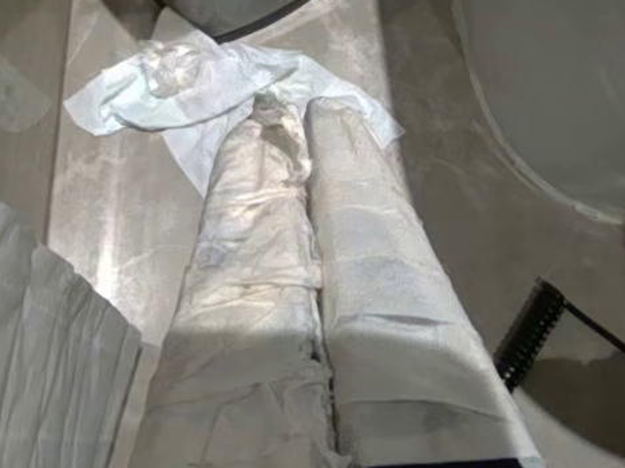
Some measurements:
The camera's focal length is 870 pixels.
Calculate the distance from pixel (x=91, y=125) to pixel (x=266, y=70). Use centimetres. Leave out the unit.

15.4

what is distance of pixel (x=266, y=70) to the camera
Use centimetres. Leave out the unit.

70.8

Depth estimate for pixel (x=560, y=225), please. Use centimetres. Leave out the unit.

69.2

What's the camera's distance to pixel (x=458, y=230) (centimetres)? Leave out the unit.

68.9

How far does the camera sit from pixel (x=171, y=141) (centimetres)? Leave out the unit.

71.3

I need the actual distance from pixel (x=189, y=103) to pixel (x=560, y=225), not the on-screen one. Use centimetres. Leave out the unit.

30.7

